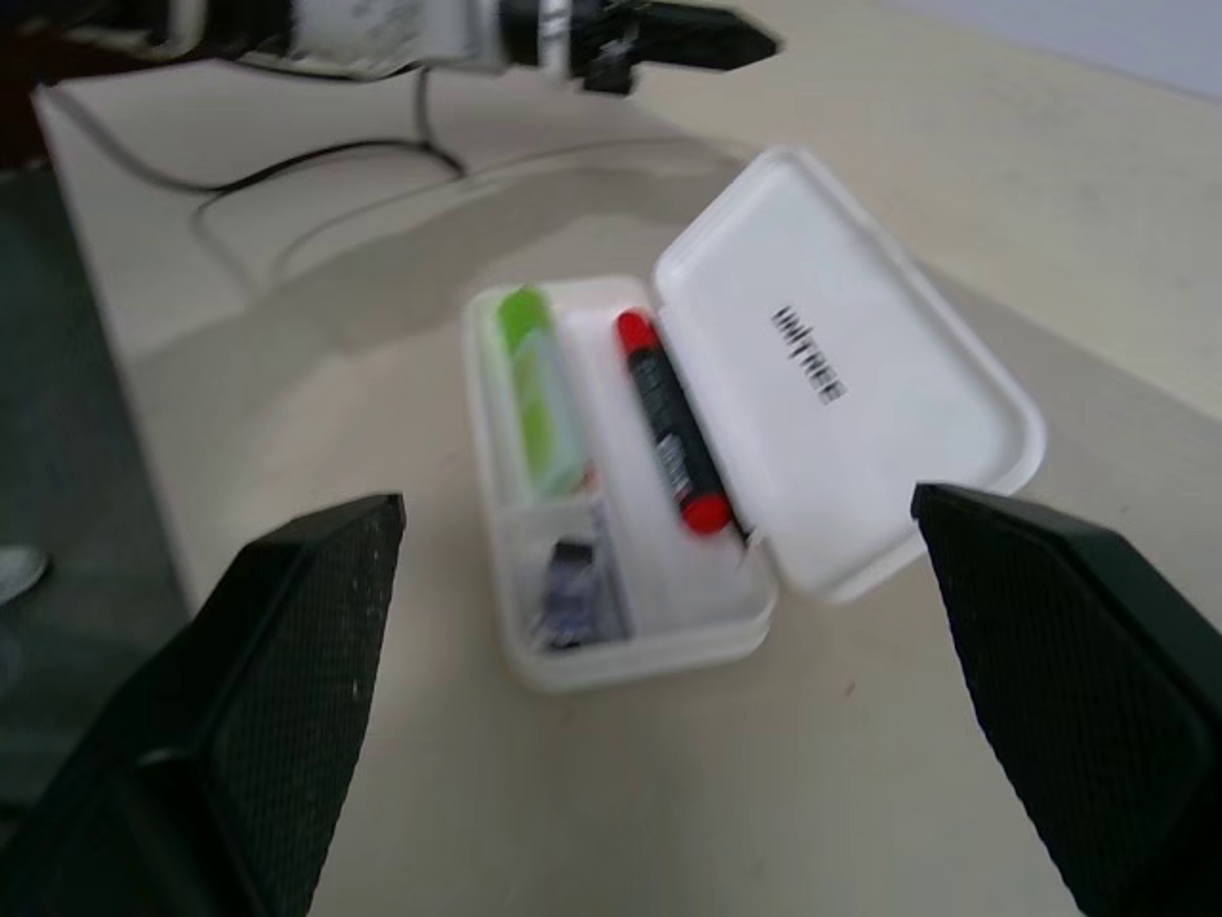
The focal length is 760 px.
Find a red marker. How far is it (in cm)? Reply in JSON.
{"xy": [671, 419], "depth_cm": 27.6}
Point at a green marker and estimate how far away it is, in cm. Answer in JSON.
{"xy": [539, 392], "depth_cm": 27.5}
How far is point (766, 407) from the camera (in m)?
0.259
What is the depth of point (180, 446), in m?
0.304
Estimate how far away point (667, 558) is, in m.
0.255
